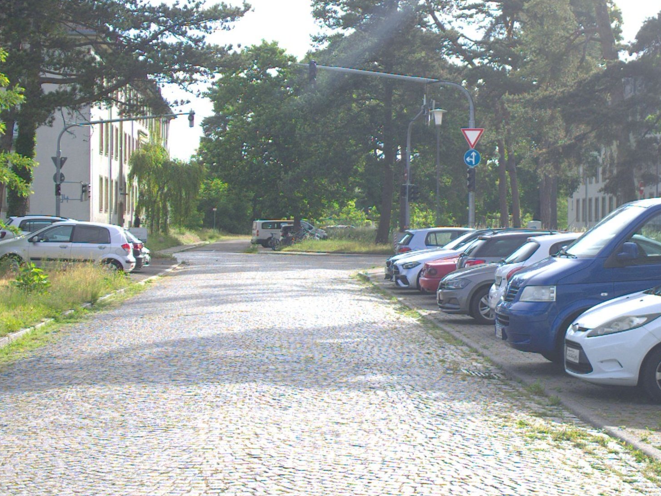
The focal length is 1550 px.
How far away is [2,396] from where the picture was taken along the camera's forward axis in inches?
552

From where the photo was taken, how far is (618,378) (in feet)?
46.3

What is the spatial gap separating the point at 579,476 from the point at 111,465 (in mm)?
2998

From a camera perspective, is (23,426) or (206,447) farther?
(23,426)

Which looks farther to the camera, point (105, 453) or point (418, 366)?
point (418, 366)

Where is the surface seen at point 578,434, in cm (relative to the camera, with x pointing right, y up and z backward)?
(193, -144, -1200)

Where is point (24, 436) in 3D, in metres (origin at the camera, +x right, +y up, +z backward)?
(-2.22, -1.36, -11.27)

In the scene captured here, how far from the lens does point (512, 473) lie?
9.83 metres

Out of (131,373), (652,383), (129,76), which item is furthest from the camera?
(129,76)

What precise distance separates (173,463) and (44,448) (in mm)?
1229

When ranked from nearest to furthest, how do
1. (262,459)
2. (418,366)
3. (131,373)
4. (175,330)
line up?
(262,459) → (131,373) → (418,366) → (175,330)

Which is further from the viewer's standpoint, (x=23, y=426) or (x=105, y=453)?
(x=23, y=426)

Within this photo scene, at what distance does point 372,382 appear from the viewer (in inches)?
611

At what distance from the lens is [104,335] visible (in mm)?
21014

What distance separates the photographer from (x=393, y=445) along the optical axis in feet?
36.2

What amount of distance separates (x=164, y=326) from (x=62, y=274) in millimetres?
9418

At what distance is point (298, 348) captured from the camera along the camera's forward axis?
62.0ft

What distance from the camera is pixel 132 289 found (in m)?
34.1

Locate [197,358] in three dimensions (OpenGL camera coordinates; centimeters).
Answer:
(-150, -124, -1746)

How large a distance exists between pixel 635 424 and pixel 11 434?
5.02 m

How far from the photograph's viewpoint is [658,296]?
15.3 meters

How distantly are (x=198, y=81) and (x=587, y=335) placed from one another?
1707 inches

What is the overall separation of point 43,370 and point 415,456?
717 cm
